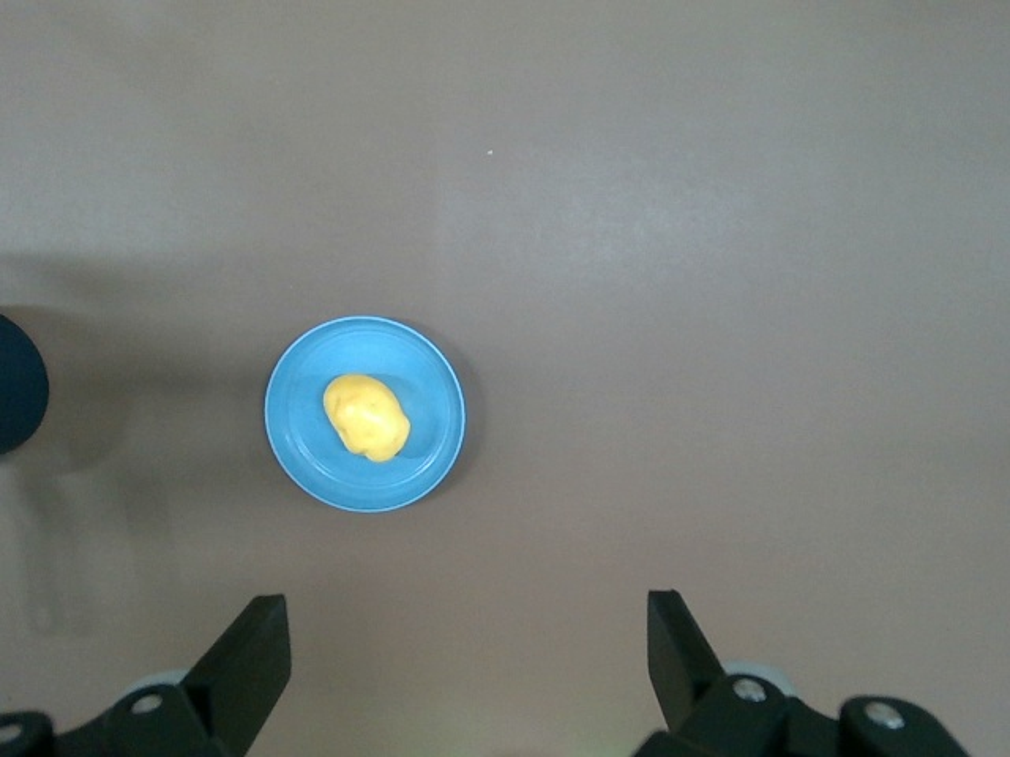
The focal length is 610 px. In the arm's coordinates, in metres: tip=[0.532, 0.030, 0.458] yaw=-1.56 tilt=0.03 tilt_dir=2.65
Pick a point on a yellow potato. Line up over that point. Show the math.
Yellow potato: pixel (370, 421)
Going straight down, the gripper lands at: (501, 374)
Gap right in the image ≈ -0.121 m
Gap up in the image ≈ -0.037 m
Image right, in the arm's axes = (cos(yaw), sin(yaw)) = (cos(-1.56), sin(-1.56)) = (0.011, -1.000)
Image up, in the arm's axes = (-sin(yaw), cos(yaw)) = (1.000, 0.011)
Move = gap right × image right + gap up × image up = -0.121 × (0.011, -1.000) + (-0.037) × (1.000, 0.011) = (-0.038, 0.121) m
Goal = tip + move = (0.532, 0.030) + (-0.038, 0.121) = (0.494, 0.151) m
Distance to move = √((-0.038)² + 0.121²) = 0.127 m
Already lined up (within 0.02 m)? 0.127 ≥ 0.02, so no
